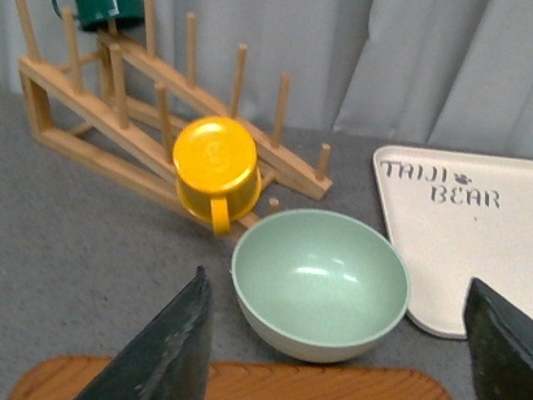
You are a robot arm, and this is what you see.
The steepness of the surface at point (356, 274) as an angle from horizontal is 54°.
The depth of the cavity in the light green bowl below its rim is 50 mm.
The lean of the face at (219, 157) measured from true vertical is 52°.
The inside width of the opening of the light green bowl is 130 mm.
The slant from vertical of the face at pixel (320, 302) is 84°.
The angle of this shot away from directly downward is 53°.
